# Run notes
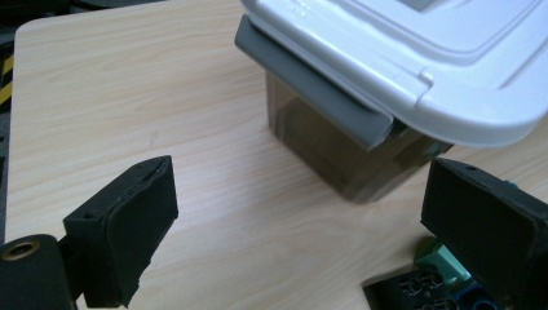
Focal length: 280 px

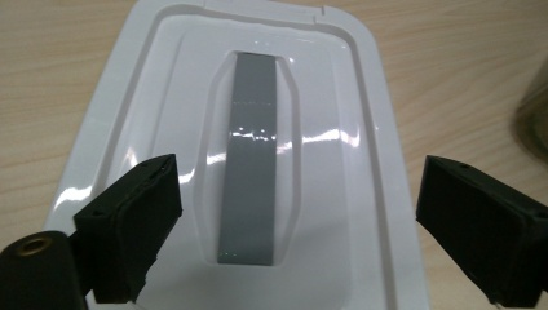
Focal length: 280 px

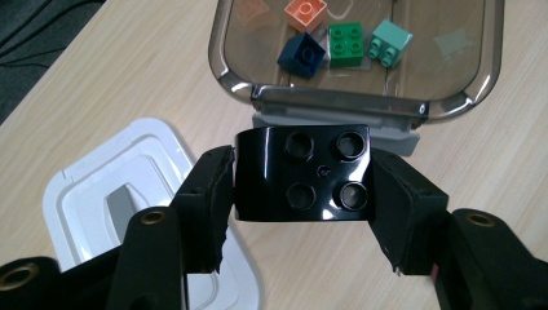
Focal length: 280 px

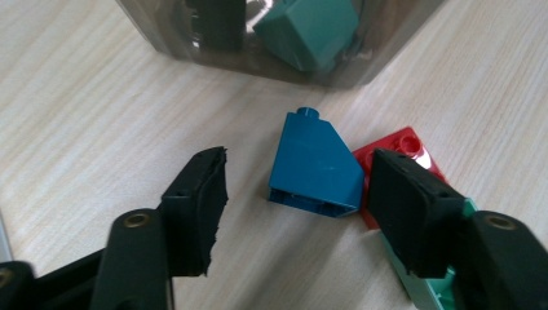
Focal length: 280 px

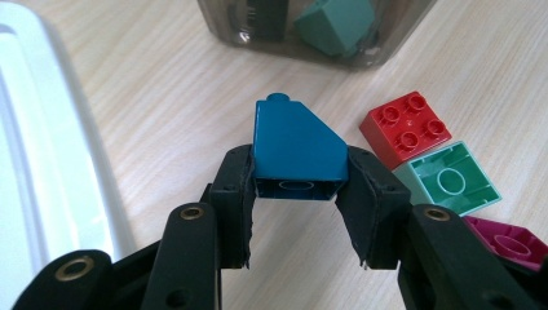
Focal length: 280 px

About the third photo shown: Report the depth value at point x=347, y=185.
9.2 centimetres.
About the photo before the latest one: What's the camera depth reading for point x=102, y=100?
13.7 centimetres.
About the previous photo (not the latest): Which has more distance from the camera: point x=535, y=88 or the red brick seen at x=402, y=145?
Point x=535, y=88.
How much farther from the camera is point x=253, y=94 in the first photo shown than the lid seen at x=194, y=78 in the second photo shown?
11.5 centimetres.
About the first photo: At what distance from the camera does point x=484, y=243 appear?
7.2 centimetres.
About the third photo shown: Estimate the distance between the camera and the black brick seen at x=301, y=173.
9.5 centimetres.
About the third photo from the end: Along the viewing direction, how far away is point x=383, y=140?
14.9 centimetres.
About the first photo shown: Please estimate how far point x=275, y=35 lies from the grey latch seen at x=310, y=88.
3.1 centimetres.
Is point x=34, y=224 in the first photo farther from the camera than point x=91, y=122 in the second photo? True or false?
True.
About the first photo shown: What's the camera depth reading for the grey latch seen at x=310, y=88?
13.0 centimetres.
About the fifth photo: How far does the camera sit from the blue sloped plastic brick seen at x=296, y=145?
10.1 centimetres.
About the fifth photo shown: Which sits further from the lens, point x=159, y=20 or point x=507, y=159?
Point x=159, y=20.
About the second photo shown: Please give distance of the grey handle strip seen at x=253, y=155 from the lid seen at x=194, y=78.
6.6 centimetres.
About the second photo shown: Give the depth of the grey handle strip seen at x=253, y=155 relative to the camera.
13.8 centimetres.
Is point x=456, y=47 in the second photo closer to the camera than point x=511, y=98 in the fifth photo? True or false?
False.
